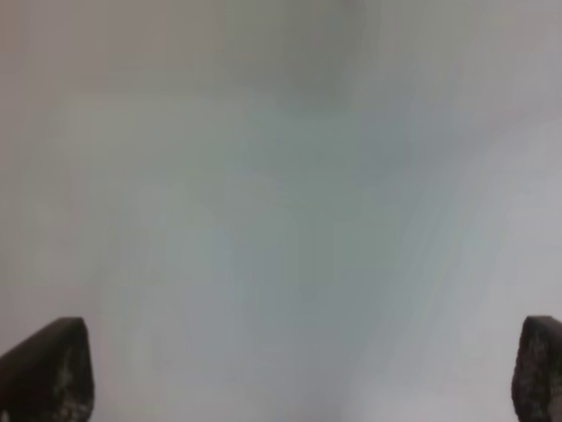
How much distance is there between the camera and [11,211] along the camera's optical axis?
306mm

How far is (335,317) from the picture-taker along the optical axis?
30.4 centimetres

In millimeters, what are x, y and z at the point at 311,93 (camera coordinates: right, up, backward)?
(15, 56, -266)

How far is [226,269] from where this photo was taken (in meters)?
0.30

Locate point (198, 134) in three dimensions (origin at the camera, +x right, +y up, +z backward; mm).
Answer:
(-41, 38, -277)

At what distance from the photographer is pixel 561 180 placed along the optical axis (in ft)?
0.89

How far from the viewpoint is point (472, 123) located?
26.5 cm

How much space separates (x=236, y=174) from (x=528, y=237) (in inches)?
5.90

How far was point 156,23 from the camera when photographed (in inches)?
10.18

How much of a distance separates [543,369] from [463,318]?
202mm

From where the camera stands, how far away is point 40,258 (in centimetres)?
31.0

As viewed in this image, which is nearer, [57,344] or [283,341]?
[57,344]

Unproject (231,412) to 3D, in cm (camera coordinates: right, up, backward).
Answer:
(-2.9, -11.9, -33.1)

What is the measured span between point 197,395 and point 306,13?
220 mm

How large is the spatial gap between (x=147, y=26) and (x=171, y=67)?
0.02 meters

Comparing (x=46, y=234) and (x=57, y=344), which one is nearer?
(x=57, y=344)

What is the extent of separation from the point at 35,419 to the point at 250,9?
20.4cm

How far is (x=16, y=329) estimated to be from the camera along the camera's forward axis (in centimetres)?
32.4

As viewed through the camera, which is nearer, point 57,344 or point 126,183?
point 57,344

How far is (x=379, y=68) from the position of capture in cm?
26.1

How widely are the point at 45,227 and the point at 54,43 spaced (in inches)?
3.88
